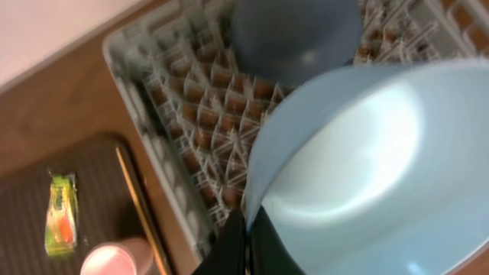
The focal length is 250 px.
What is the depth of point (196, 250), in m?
0.304
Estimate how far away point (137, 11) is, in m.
0.477
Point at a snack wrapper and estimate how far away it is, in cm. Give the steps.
Position in the image: (62, 221)
Opposite edges: (60, 254), (63, 175)
Apparent size = sqrt((63 - 60)^2 + (254 - 175)^2) = 79 px
Actual size: about 13.3 cm
Depth = focal length * actual size / apparent size = 250 * 13.3 / 79 = 42.1 cm
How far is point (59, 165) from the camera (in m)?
0.443
